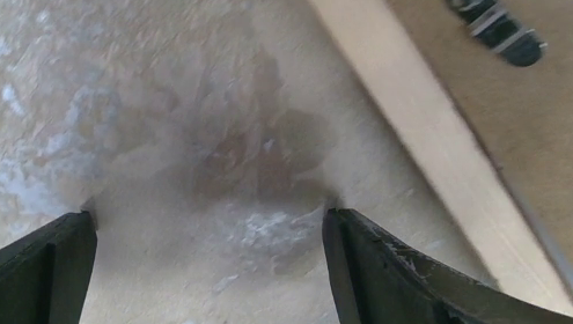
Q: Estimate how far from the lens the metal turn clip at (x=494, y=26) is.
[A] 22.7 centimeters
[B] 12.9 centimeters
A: [B] 12.9 centimeters
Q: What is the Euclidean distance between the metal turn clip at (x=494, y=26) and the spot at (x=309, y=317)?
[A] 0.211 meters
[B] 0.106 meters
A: [B] 0.106 meters
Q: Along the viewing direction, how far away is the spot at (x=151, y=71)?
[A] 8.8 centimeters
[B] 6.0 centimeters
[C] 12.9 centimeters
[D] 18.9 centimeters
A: [C] 12.9 centimeters
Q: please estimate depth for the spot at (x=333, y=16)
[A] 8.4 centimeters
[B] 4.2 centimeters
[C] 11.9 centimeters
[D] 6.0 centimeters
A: [C] 11.9 centimeters
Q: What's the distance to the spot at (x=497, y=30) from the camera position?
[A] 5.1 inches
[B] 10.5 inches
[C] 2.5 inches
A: [A] 5.1 inches
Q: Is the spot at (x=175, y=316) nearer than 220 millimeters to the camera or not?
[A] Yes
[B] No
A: [A] Yes
